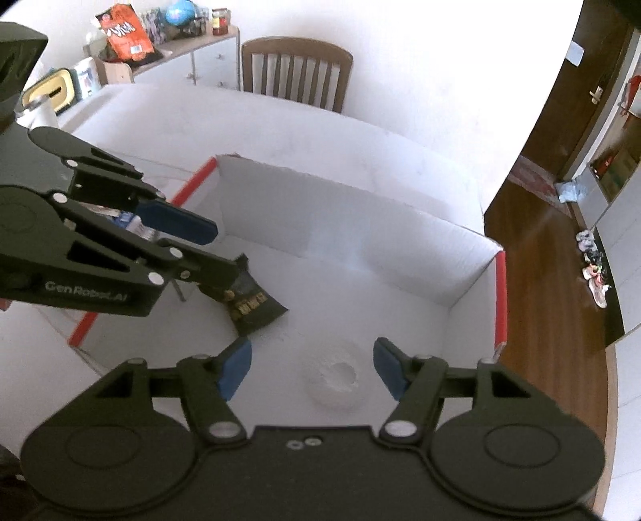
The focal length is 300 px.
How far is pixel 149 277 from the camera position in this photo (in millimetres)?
100

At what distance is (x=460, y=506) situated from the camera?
0.034 m

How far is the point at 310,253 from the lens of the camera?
0.307 metres

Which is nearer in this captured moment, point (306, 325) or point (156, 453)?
point (156, 453)

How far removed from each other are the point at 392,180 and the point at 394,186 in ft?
0.053

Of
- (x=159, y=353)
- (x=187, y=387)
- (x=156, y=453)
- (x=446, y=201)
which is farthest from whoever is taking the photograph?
(x=446, y=201)

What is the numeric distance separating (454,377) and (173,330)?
0.838ft

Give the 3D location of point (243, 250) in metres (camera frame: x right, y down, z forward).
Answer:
(-0.085, -0.027, 0.307)

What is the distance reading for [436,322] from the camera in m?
0.277

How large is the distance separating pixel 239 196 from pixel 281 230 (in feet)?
0.180

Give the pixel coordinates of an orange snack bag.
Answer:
[126, 34]

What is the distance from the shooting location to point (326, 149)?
0.452m

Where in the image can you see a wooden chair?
[297, 47]

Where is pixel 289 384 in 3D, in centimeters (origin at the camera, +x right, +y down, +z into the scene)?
(-2.8, 9.1, 23.5)

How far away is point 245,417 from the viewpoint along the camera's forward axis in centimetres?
22.1

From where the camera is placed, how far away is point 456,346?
24.3 centimetres

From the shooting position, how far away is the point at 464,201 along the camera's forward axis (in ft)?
1.141

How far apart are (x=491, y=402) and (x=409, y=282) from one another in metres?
0.227

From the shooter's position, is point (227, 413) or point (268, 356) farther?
point (268, 356)

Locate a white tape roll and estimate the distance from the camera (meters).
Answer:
[334,380], 0.238 meters
